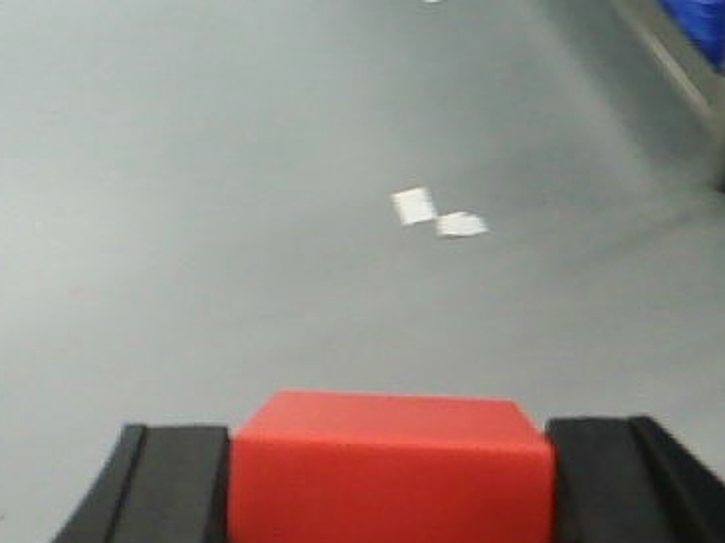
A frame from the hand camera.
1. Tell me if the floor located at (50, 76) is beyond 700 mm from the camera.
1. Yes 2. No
1. Yes
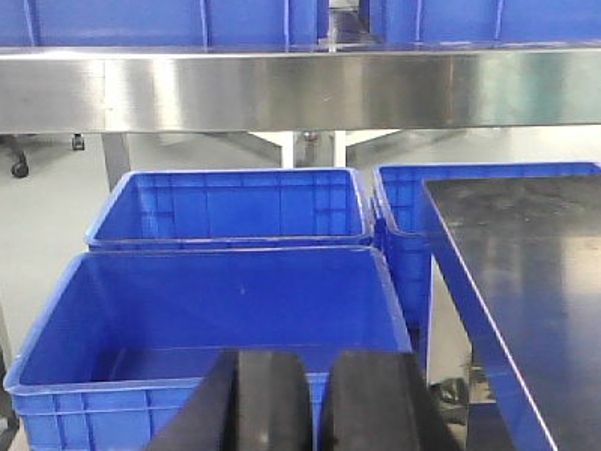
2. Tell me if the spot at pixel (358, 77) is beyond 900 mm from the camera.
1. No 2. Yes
1. No
